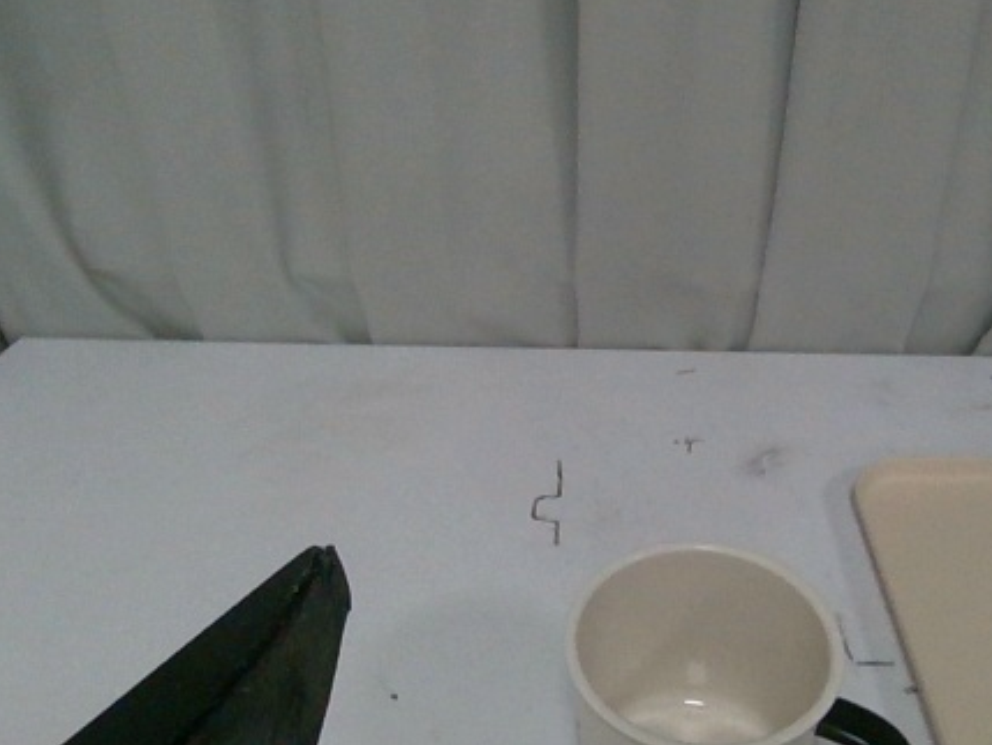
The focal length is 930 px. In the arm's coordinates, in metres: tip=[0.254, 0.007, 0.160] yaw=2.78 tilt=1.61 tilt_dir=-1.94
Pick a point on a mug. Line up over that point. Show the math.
Mug: at (704, 653)
Going straight down, the gripper lands: below the picture
Error right in the picture ≈ 0.036 m
Error up in the picture ≈ 0.200 m
Picture right, in the arm's axes = (cos(yaw), sin(yaw)) = (cos(2.78), sin(2.78)) = (-0.935, 0.354)
Picture up, in the arm's axes = (-sin(yaw), cos(yaw)) = (-0.354, -0.935)
Move = error right × picture right + error up × picture up = 0.036 × (-0.935, 0.354) + 0.200 × (-0.354, -0.935) = (-0.104, -0.174) m
Goal = tip + move = (0.254, 0.007) + (-0.104, -0.174) = (0.150, -0.167) m
Length of the move = √((-0.104)² + (-0.174)²) = 0.203 m
Lined up before moving (within 0.02 m)? 0.203 ≥ 0.02, so no
